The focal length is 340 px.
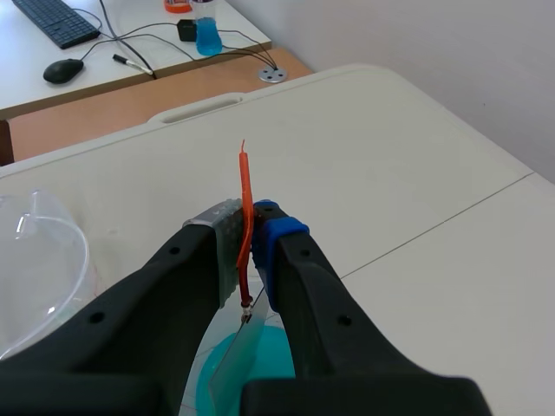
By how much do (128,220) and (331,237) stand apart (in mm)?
185

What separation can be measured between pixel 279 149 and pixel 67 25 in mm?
929

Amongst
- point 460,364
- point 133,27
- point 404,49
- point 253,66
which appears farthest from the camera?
point 133,27

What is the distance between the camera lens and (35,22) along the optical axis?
37.60 inches

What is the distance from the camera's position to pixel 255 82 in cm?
83.2

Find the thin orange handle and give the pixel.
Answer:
(245, 186)

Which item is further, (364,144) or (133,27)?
(133,27)

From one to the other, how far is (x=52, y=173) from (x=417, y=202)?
36.2 cm

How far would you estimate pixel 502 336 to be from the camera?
25.1 centimetres

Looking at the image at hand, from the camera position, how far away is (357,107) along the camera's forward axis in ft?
1.373

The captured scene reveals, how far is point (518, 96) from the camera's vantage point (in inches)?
18.72

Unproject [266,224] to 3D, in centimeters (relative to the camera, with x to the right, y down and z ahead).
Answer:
(-0.5, 0.6, 10.9)

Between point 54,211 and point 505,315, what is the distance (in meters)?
0.396

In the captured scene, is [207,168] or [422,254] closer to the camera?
[422,254]

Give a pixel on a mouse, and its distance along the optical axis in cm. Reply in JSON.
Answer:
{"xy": [63, 70], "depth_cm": 78.7}

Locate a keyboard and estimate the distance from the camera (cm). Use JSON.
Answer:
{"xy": [52, 19], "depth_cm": 95.1}

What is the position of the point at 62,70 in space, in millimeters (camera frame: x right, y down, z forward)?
(-516, -318, 785)

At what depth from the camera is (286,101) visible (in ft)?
1.379

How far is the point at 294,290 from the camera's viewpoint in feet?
0.278

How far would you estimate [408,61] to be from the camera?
61.3 cm
